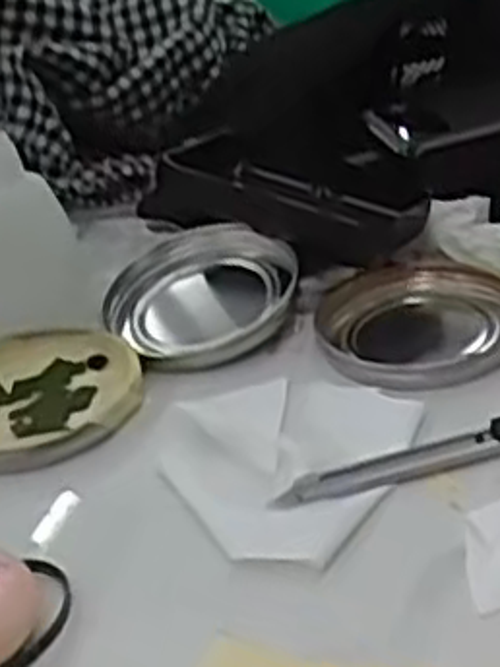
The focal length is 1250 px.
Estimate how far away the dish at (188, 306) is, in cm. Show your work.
Edge pixels: (103, 298), (295, 298)
Actual span ≈ 7.5 cm
Apparent span = 295 − 103 = 192 px
Depth = focal length × actual span / apparent span = 1250 × 7.5 / 192 = 48.8 cm
